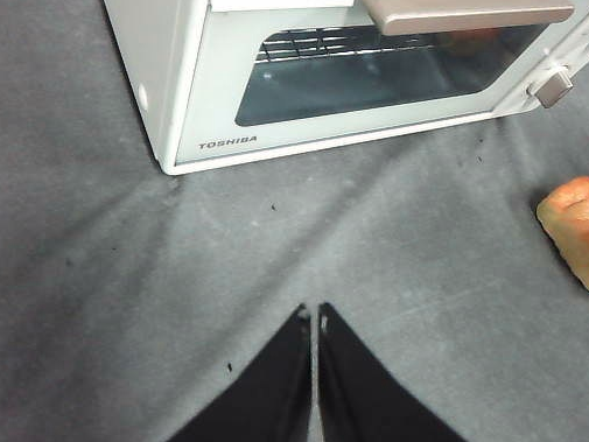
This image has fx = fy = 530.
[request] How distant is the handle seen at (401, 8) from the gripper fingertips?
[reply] 173 millimeters
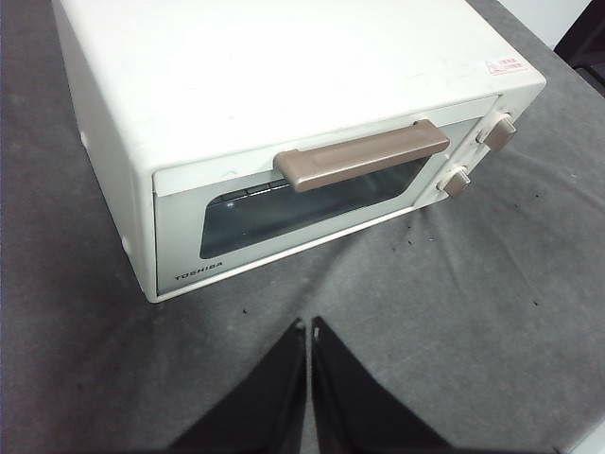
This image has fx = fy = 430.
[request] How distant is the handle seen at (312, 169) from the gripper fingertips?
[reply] 148 millimeters
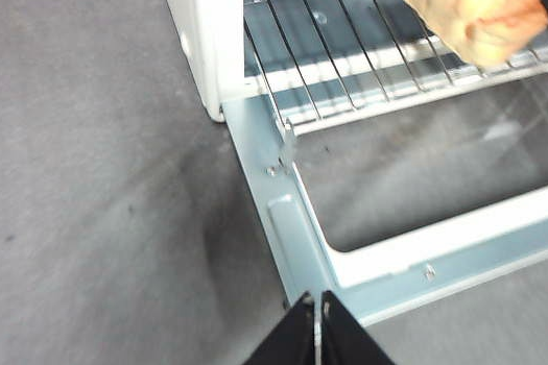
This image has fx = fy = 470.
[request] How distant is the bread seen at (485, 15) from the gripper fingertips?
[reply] 224 millimeters
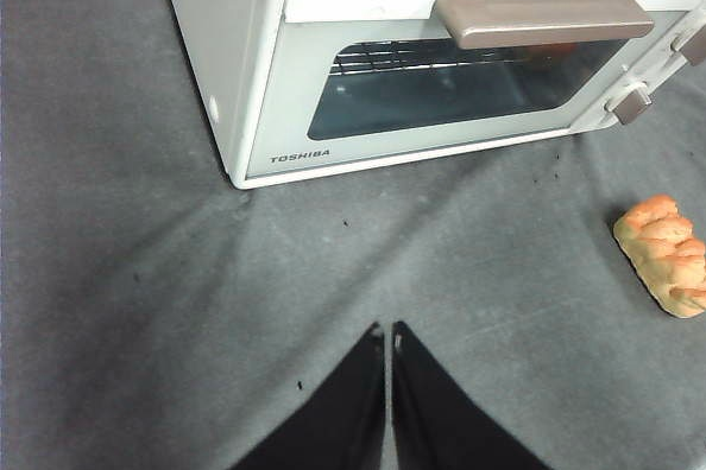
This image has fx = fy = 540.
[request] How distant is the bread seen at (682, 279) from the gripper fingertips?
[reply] 389 millimeters
